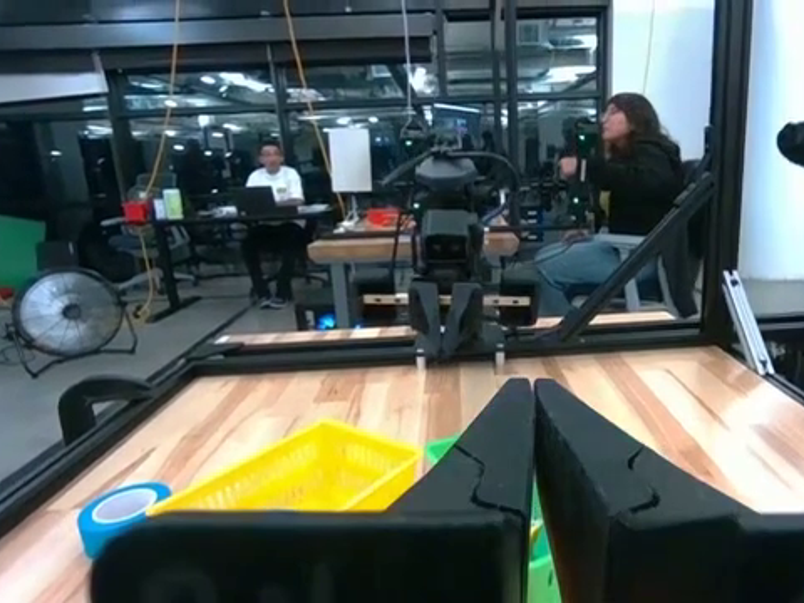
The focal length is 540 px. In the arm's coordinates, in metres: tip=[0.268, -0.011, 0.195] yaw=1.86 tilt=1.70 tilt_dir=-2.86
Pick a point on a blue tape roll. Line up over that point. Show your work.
Blue tape roll: pixel (114, 511)
Spot straight below the gripper: below the picture
Error right in the picture ≈ -0.295 m
Error up in the picture ≈ 0.254 m
Picture right, in the arm's axes = (cos(yaw), sin(yaw)) = (cos(1.86), sin(1.86)) = (-0.285, 0.958)
Picture up, in the arm's axes = (-sin(yaw), cos(yaw)) = (-0.958, -0.285)
Move = error right × picture right + error up × picture up = -0.295 × (-0.285, 0.958) + 0.254 × (-0.958, -0.285) = (-0.159, -0.355) m
Target = tip + move = (0.268, -0.011) + (-0.159, -0.355) = (0.109, -0.366) m
Distance to move = √((-0.159)² + (-0.355)²) = 0.389 m
Already lined up (within 0.02 m)? 0.389 ≥ 0.02, so no
